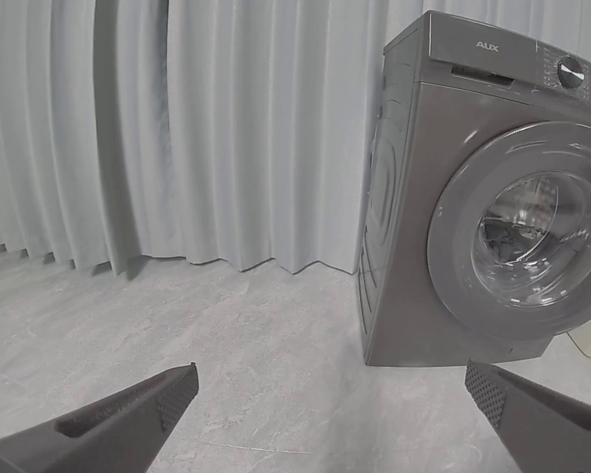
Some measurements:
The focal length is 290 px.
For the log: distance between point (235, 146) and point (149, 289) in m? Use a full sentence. The actual distance between point (235, 146) and point (149, 289) is close to 0.633 m.
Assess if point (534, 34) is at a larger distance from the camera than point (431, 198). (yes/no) Yes
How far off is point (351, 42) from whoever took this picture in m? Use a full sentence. In camera coordinates, point (351, 42) has a depth of 0.774 m.
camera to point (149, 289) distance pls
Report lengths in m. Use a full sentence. In camera coordinates, point (149, 289) has a depth of 1.046 m.
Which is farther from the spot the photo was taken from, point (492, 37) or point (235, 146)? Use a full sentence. Depth comparison of point (492, 37) and point (235, 146): the farther is point (235, 146).
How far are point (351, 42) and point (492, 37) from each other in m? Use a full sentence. The estimated distance from point (492, 37) to point (351, 42) is 0.533 m.
